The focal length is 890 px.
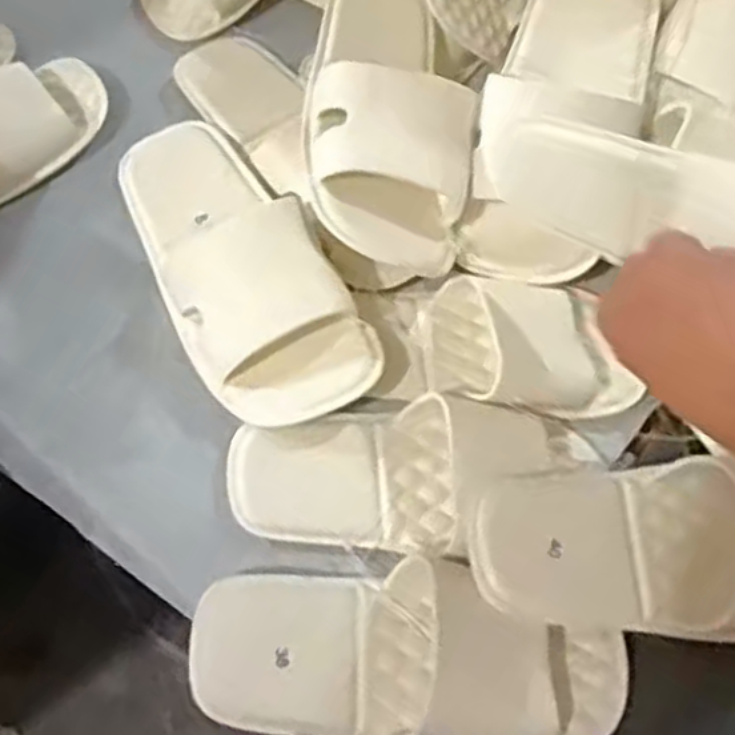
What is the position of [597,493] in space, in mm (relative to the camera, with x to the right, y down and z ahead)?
(129, 70, 547)

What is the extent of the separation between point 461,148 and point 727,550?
0.293 metres

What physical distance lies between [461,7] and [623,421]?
32.7 cm

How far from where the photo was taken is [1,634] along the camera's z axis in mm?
1152

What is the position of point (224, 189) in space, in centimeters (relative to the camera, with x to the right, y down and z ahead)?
(-10.8, -13.4, 64.9)

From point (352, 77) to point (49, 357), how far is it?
286 millimetres

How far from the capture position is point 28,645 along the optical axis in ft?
3.787

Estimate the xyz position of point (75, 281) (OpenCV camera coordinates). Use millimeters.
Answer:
(-213, -62, 622)

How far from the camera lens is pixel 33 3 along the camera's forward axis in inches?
35.32

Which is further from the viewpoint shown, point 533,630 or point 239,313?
point 239,313

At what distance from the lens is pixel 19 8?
2.919ft

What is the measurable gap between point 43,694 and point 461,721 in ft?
2.757

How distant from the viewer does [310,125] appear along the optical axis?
0.616 meters

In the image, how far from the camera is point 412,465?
1.892 feet

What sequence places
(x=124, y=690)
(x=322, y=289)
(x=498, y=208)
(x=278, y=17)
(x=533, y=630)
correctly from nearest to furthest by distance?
(x=533, y=630)
(x=322, y=289)
(x=498, y=208)
(x=278, y=17)
(x=124, y=690)

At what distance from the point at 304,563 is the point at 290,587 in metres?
0.028

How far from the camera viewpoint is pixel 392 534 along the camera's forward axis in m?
0.551

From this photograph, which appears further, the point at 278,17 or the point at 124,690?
the point at 124,690

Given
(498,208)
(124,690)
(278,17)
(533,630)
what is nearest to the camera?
(533,630)

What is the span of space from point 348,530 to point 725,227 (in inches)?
10.50

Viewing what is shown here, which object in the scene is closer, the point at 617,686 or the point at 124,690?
the point at 617,686

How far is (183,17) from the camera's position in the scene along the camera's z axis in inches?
29.74

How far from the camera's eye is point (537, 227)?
0.624m
